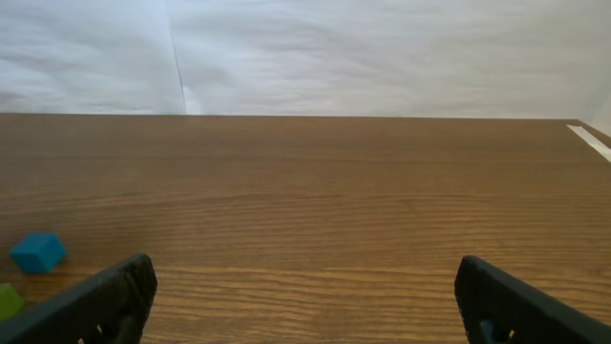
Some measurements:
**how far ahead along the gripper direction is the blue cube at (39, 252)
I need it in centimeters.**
About 14.6 cm

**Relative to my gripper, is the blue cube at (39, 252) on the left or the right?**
Left

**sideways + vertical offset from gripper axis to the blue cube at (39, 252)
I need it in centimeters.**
25.4 cm to the left, 13.0 cm down

